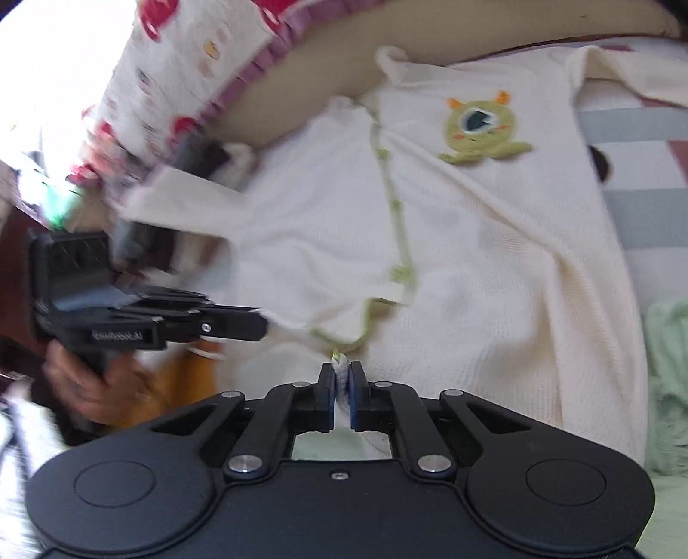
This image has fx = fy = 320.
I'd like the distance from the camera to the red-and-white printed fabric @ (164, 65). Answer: About 0.568 metres
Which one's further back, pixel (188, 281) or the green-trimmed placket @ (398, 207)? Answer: Pixel (188, 281)
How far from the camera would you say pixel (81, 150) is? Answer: About 0.883 metres
